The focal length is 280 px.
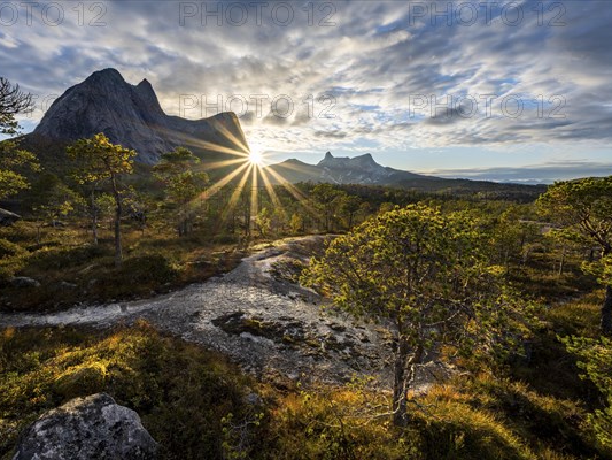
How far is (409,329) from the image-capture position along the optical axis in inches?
270

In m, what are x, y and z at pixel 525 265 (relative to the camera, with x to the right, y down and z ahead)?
(39.38, 6.40, 52.55)

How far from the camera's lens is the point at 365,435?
8.30 meters

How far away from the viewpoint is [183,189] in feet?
134

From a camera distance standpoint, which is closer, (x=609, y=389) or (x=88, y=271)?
(x=609, y=389)

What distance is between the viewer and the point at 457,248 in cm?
726

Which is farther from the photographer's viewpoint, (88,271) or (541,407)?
(88,271)

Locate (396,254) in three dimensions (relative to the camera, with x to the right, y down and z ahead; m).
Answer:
(2.47, 0.69, 7.81)

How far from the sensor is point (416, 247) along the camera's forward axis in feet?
25.6

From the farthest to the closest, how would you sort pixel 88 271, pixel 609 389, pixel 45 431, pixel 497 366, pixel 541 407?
pixel 88 271
pixel 497 366
pixel 541 407
pixel 609 389
pixel 45 431

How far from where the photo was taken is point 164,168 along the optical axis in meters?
44.9

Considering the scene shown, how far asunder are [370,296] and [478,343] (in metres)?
2.61

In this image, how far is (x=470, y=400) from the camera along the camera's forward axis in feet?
40.9

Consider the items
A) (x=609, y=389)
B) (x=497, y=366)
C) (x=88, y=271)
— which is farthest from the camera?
(x=88, y=271)

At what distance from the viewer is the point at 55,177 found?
4356 centimetres

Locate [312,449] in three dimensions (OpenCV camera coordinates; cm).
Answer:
(16, 590, 751)

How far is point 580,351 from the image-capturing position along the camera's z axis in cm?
855

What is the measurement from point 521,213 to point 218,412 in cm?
6726

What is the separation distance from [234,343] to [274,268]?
47.5ft

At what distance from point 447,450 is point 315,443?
4.09m

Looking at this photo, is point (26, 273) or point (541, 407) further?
point (26, 273)

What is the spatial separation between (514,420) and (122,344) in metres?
16.5

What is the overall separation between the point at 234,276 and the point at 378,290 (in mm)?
20304
